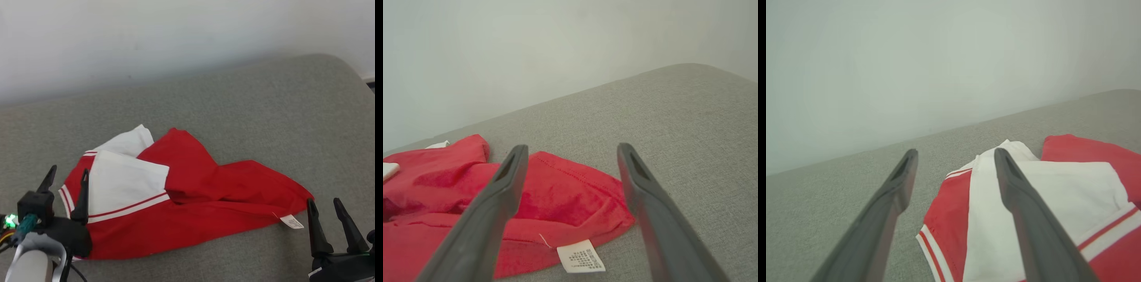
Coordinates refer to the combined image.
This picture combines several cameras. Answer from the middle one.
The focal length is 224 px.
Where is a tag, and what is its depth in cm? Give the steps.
Pixel: (580, 256)
Edges: (561, 264), (597, 255)
Span in pixels = sqrt((597 - 561)^2 + (264 - 255)^2) = 37 px
Physical span ≈ 2.8 cm
Distance from the camera = focal length * physical span / span in pixels = 224 * 2.8 / 37 = 17.0 cm
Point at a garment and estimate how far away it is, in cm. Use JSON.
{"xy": [562, 196], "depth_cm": 20.7}
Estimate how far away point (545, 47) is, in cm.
58.4
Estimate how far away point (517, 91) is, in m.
0.631
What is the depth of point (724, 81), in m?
0.370
